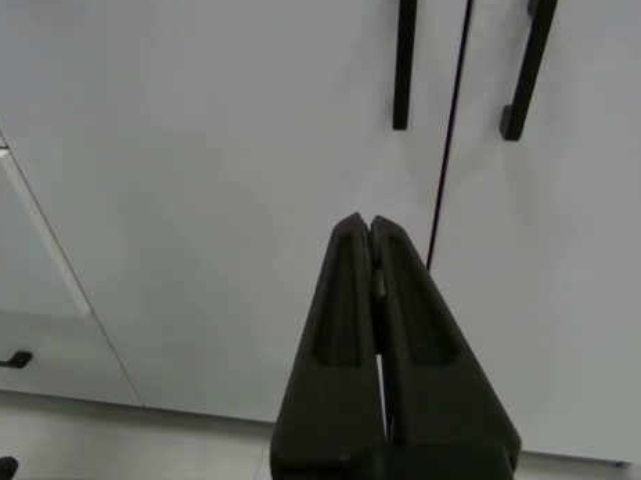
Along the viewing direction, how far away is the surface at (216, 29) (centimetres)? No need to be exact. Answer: Depth: 31 cm.
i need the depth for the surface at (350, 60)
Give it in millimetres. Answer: The depth is 306 mm.
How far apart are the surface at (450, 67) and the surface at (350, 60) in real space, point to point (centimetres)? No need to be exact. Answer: ~7 cm
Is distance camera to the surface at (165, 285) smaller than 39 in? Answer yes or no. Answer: Yes
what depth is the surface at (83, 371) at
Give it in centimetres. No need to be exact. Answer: 63 cm.
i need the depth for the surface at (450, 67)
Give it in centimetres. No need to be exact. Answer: 30 cm or so.
